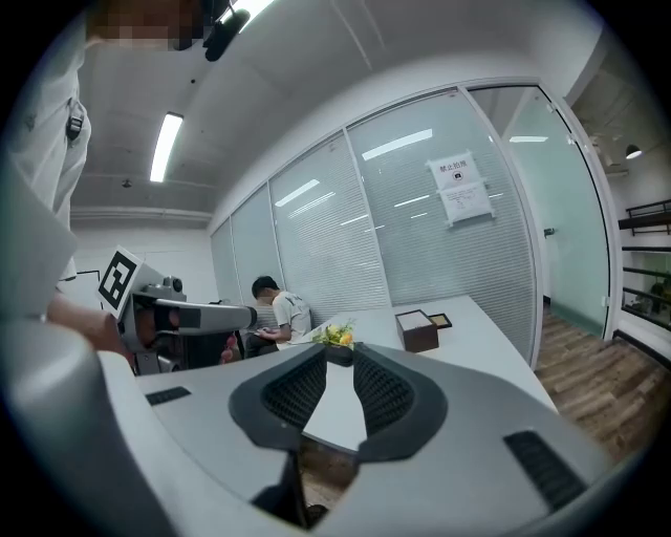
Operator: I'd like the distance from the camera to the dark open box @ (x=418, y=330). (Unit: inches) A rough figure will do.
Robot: 20 in.
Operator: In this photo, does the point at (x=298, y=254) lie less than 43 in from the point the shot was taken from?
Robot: No.
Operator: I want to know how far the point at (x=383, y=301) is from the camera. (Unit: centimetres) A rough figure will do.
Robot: 120 cm.
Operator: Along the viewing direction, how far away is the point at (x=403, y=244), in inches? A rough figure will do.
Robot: 44 in.
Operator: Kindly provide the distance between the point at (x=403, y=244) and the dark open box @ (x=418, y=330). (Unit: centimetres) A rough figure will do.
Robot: 74 cm.
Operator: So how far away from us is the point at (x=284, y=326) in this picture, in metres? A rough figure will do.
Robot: 1.24 m.
